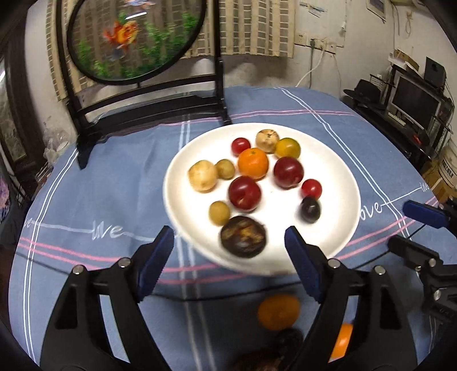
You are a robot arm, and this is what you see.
If the gripper traveled in a straight line from the camera to each object, which trip would be longer, the orange fruit near column 278, row 311 or the small red tomato near column 311, row 188?
Answer:
the small red tomato
If you cut the picture in two and binned the half with the small red tomato near column 311, row 188, which half, right or left, did you bin?
Answer:
right
If the robot must leave behind whichever item appears nearer the top of the photo, which of the orange fruit near column 278, row 311 or the dark brown fruit near column 243, row 237 does it take?
Answer:
the orange fruit
If told to leave out the wider object, which of the small dark plum near column 310, row 210 or the white plate near column 343, row 177 would you keep?
Answer:
the small dark plum
Could the robot's hand less easily wrap fully around the white plate near column 343, row 177 than around the dark brown fruit near column 243, row 237?
Answer:
yes
